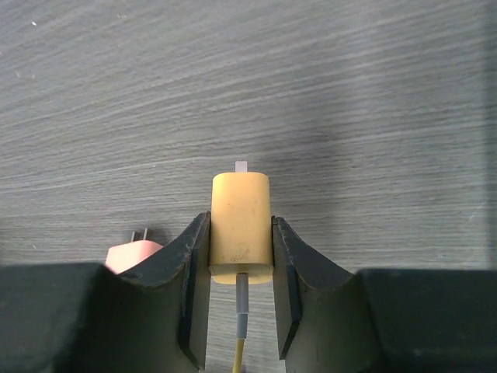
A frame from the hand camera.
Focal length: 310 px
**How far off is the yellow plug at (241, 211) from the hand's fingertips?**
2.3 cm

